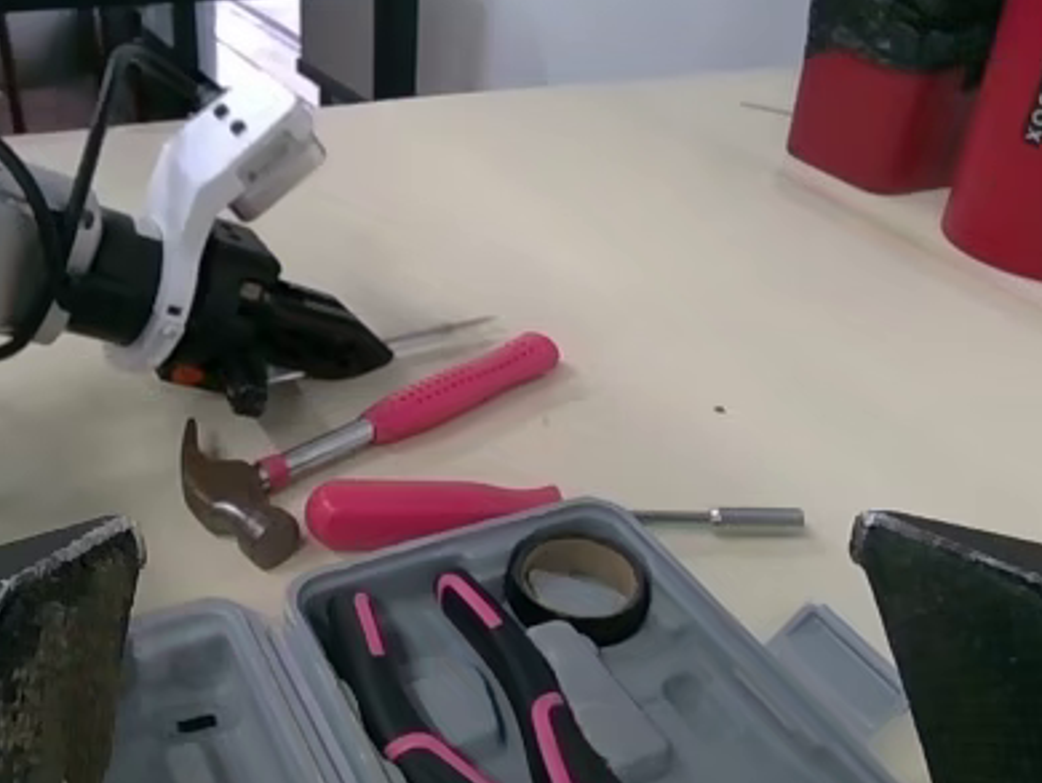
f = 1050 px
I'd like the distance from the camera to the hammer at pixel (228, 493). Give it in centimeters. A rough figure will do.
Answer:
About 36cm.
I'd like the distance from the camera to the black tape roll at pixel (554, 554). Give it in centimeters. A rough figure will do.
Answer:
About 33cm.
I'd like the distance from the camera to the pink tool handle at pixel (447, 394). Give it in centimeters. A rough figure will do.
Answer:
About 41cm.
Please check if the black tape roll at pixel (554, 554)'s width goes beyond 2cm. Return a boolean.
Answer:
true
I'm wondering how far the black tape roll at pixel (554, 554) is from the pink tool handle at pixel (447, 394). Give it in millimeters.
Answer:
About 105mm, straight-line.
